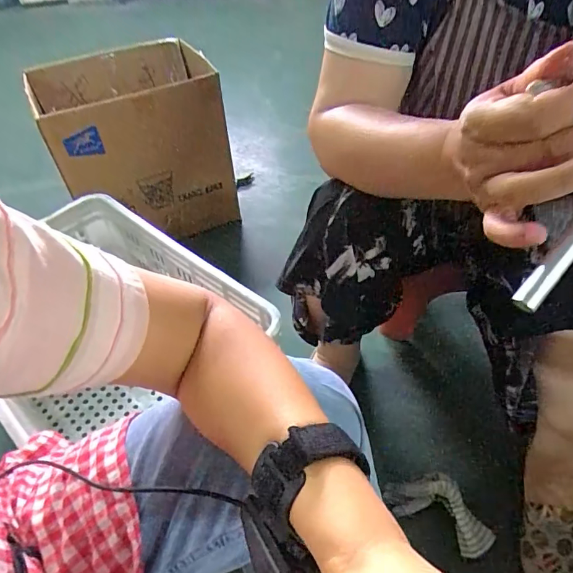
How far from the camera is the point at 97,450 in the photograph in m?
0.383

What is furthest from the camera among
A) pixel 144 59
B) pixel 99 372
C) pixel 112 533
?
pixel 144 59

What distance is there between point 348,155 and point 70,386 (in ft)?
1.221

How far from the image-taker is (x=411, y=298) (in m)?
0.904

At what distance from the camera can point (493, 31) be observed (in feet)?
1.709

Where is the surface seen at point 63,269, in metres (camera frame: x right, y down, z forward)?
(-0.110, -0.008, 0.231)

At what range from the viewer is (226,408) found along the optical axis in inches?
10.89

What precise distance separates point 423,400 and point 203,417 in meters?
0.643

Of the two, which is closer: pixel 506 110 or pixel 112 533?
pixel 506 110

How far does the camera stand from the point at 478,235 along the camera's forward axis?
2.222ft

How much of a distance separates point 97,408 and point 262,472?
21.2 centimetres

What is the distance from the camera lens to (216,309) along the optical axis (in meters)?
0.324

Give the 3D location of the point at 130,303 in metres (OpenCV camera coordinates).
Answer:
(-0.089, 0.010, 0.265)

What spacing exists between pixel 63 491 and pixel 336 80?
0.539m

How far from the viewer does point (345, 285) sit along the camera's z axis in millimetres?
523

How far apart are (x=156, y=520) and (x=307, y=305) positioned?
32.3 cm

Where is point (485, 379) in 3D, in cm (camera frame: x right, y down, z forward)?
(35.4, 16.6, 79.6)

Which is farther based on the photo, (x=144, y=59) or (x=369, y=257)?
(x=144, y=59)

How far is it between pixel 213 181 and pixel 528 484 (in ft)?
2.965

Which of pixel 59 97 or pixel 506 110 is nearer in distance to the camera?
pixel 506 110

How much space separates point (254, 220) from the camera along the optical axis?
1276mm

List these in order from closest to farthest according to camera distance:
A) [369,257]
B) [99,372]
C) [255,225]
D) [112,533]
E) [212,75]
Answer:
[99,372], [112,533], [369,257], [212,75], [255,225]

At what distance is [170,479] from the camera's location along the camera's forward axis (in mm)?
334
